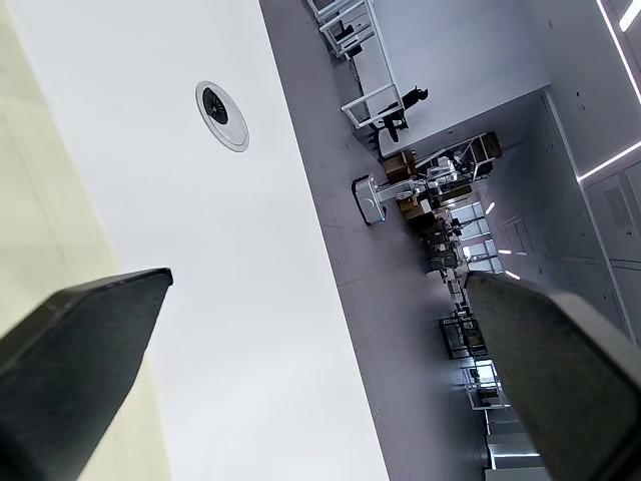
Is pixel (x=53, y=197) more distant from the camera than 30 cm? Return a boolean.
false
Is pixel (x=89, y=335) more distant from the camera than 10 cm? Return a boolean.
false
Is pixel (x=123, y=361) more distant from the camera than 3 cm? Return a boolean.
true
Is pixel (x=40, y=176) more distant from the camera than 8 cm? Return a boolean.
true
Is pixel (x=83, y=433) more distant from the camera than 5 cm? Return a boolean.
true
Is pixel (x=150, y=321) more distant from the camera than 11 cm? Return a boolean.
false
